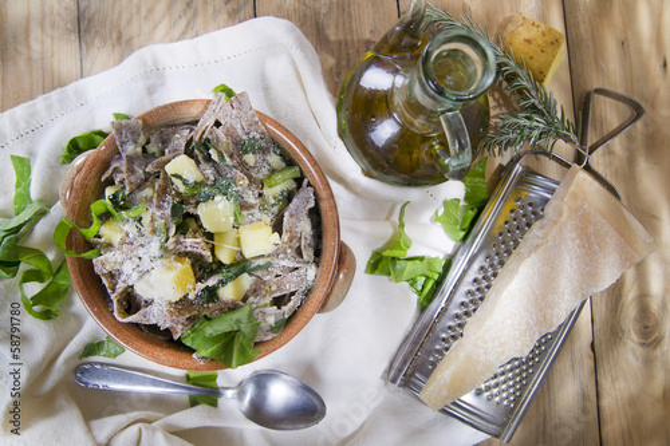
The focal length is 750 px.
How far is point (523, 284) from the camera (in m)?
0.58
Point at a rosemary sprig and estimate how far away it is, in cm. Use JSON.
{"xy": [525, 93], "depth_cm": 59.1}
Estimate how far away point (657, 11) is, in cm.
64.6
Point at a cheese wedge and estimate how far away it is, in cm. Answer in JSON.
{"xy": [543, 284], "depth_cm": 58.4}
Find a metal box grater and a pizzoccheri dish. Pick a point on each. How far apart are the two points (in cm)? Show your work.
Metal box grater: at (475, 287), depth: about 60.2 cm
Pizzoccheri dish: at (205, 224), depth: about 47.6 cm
Gap in the image plane: about 20.2 cm
Depth gap = 60.2 - 47.6 = 12.6 cm
Total distance = sqrt(gap in the image plane^2 + depth gap^2) = sqrt(20.2^2 + 12.6^2) = 23.8 cm
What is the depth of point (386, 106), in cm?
52.5
